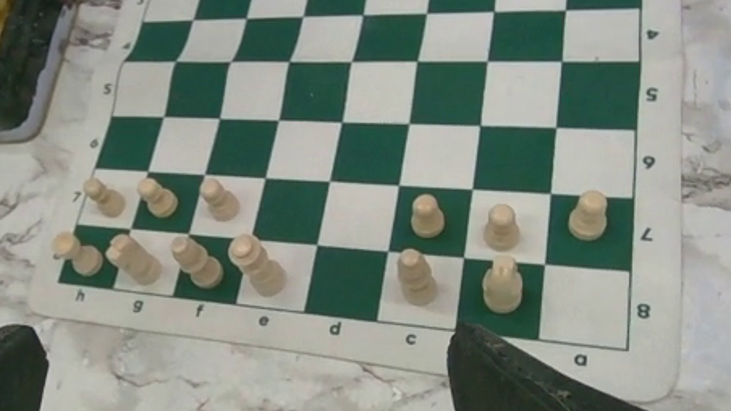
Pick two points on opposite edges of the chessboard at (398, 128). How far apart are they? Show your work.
True size ≈ 33.6 cm
Edges: (77, 126), (679, 130)
Size in pixels = sqrt((679 - 77)^2 + (130 - 126)^2) = 602 px
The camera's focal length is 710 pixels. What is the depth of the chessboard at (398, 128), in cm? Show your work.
Depth = focal length * true size / size in pixels = 710 * 33.6 / 602 = 39.6 cm
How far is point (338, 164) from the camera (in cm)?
38.0
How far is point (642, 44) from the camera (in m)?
0.35
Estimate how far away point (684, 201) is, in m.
0.32
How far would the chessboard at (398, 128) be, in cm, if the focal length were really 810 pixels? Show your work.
Depth = focal length * true size / size in pixels = 810 * 33.6 / 602 = 45.2 cm
